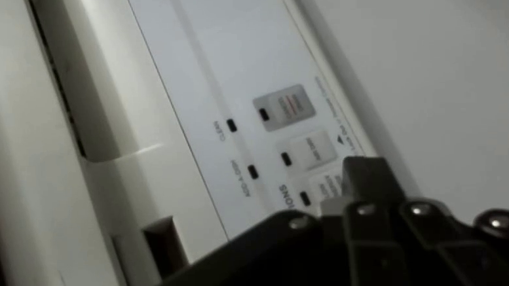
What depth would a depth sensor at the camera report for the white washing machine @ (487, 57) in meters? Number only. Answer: 0.286
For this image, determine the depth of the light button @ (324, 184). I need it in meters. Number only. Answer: 0.199
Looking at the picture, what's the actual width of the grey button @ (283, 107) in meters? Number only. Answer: 0.017
